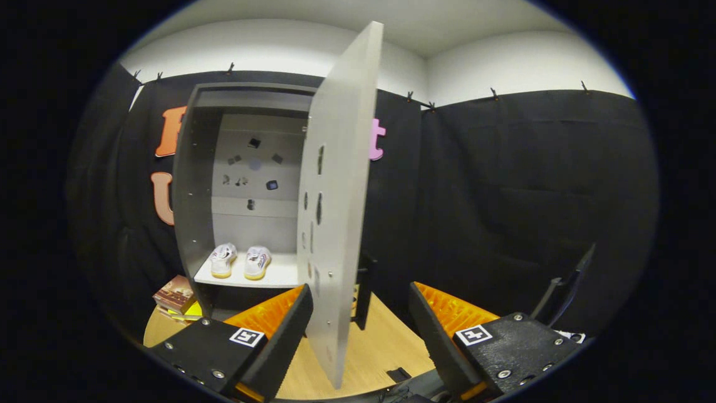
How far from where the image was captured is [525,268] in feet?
2.08

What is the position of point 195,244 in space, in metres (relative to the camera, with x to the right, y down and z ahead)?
(-0.487, 0.145, 0.460)

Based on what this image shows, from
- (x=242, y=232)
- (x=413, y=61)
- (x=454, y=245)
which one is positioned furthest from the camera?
(x=413, y=61)

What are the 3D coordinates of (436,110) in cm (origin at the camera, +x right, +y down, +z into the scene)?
(51.4, -68.6, 115.6)

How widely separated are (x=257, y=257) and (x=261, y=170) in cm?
36.6

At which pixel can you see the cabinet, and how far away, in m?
(198,175), 0.480 m

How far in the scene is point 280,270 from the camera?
582mm

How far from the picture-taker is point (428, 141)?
115.6 cm

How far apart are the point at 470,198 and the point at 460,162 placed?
0.802ft

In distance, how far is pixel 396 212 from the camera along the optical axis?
3.643 ft

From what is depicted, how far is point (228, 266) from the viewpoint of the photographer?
485 millimetres

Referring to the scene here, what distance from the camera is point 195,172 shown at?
0.46m

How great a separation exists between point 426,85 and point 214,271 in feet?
6.69

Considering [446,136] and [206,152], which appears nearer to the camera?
[206,152]

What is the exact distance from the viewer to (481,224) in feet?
2.88

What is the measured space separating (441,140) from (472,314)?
124.1 cm

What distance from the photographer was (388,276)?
1.12 m

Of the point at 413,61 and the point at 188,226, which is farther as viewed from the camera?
the point at 413,61
